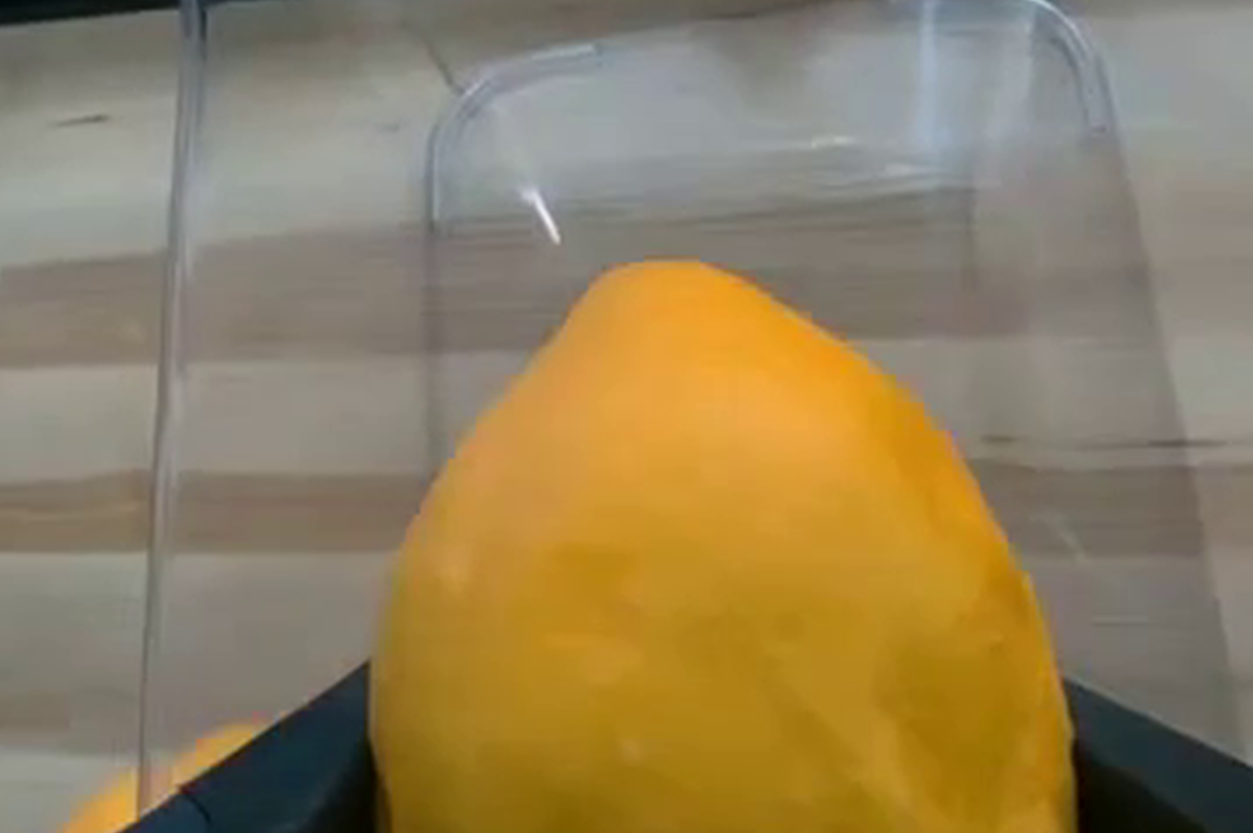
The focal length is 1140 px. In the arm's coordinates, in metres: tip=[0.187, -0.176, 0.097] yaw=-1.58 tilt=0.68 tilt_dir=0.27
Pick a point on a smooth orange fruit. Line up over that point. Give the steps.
Smooth orange fruit: pixel (719, 712)
Where the gripper would land: (718, 700)
Error right in the picture ≈ 0.005 m
Error up in the picture ≈ -0.005 m
Picture right, in the arm's axes = (cos(yaw), sin(yaw)) = (cos(-1.58), sin(-1.58)) = (-0.009, -1.000)
Picture up, in the arm's axes = (-sin(yaw), cos(yaw)) = (1.000, -0.009)
Move = error right × picture right + error up × picture up = 0.005 × (-0.009, -1.000) + (-0.005) × (1.000, -0.009) = (-0.005, -0.005) m
Goal = tip + move = (0.187, -0.176) + (-0.005, -0.005) = (0.182, -0.181) m
Length of the move = √((-0.005)² + (-0.005)²) = 0.007 m
Lined up already (within 0.02 m)? 0.007 < 0.02, so yes
